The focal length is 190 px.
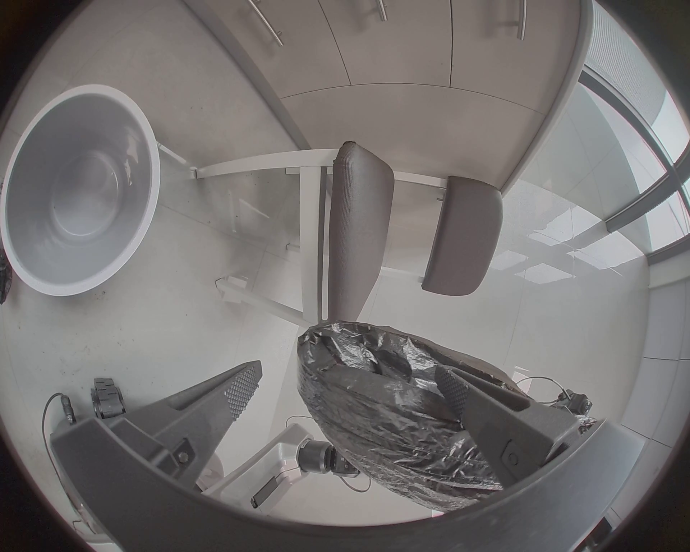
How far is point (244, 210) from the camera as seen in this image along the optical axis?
558mm

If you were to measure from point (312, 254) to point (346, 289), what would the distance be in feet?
0.28

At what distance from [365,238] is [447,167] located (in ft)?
1.38

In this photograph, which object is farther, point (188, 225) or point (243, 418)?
point (243, 418)

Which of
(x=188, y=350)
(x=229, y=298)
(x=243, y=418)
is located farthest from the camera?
(x=243, y=418)

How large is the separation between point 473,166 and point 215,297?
89.8cm

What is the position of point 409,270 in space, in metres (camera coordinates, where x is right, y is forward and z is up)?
(0.352, 0.976, 0.030)

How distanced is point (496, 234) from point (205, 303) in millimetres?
937

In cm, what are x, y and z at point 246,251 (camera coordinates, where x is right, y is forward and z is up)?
(-35.0, 61.8, 8.8)

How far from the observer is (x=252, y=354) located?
76.7 centimetres

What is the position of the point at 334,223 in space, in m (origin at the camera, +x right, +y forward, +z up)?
(-0.013, 0.258, 0.075)

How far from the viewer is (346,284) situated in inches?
12.10

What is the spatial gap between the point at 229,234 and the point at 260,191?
0.640ft

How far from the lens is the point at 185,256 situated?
1.349 feet

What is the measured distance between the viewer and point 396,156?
52.3 cm

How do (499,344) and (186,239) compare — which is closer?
(186,239)

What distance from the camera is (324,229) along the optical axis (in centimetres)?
30.6

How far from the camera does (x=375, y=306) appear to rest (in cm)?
100.6

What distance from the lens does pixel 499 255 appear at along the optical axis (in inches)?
33.79

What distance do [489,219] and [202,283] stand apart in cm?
88.6

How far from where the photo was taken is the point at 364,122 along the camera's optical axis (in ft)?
1.39

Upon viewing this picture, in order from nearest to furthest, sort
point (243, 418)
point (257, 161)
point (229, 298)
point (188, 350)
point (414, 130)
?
point (257, 161) → point (414, 130) → point (188, 350) → point (229, 298) → point (243, 418)

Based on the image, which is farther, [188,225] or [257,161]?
[188,225]
